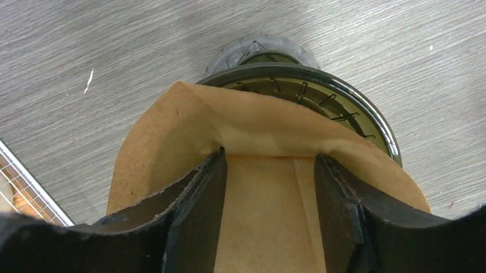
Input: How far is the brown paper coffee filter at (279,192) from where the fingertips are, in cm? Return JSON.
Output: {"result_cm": 1.7}
